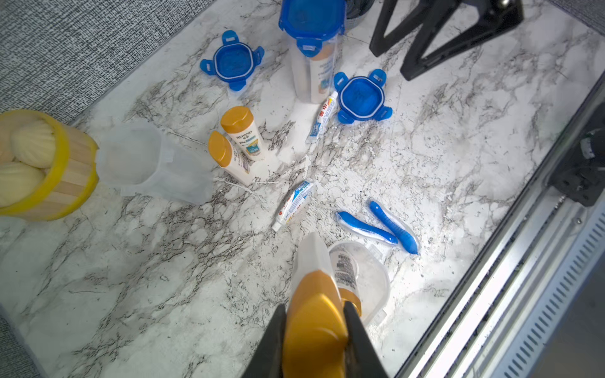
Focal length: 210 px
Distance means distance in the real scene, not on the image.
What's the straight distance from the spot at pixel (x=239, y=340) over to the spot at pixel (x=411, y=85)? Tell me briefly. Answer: Somewhere around 514 millimetres.
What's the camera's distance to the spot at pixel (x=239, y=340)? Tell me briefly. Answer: Maybe 319 millimetres.
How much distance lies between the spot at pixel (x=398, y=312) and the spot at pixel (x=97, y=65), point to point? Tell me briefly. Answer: Around 679 millimetres, point to point.
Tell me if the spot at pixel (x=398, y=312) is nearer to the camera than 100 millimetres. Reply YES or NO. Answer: NO
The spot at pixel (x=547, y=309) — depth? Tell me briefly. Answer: That's 325 millimetres.
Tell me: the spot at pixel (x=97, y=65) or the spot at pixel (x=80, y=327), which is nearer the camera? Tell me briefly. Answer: Should be the spot at pixel (x=80, y=327).
